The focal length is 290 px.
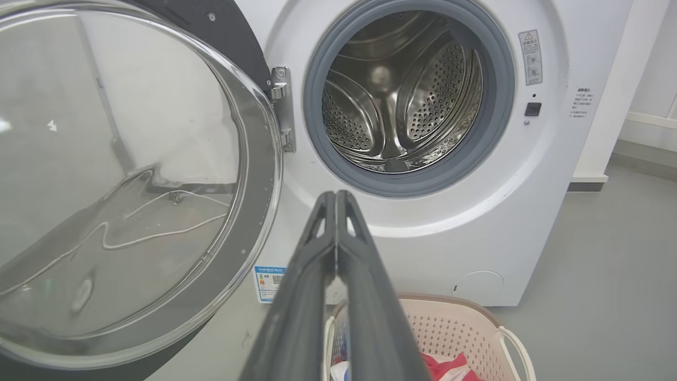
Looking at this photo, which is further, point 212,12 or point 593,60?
point 593,60

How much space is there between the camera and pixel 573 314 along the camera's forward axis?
668 millimetres

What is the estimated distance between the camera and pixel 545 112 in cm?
46.0

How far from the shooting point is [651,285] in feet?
2.38

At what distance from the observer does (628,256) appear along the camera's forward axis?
82.6 centimetres

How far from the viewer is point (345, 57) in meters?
0.77

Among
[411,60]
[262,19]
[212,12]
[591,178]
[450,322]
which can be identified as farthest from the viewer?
[591,178]

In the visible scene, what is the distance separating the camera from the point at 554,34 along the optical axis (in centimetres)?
40.0

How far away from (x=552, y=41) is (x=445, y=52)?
0.37 m

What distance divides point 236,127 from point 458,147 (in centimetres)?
39.0

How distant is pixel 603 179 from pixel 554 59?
1.04m

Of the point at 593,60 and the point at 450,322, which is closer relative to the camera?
the point at 593,60

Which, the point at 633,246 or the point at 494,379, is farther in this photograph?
the point at 633,246

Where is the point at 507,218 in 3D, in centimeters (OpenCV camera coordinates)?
(32.0, 5.4, 54.2)

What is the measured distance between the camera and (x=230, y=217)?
375 mm

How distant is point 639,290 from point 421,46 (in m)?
0.86

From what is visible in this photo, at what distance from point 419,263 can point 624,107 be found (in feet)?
3.46

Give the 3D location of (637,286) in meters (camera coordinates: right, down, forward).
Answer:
(0.797, 0.256, 0.726)

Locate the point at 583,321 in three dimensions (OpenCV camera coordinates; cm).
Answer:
(57.2, 30.8, 64.9)

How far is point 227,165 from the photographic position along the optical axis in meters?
0.35

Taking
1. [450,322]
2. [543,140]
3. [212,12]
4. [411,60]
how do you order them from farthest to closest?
[411,60] → [450,322] → [543,140] → [212,12]

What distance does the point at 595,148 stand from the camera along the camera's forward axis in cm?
106.9

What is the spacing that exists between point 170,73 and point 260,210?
178mm
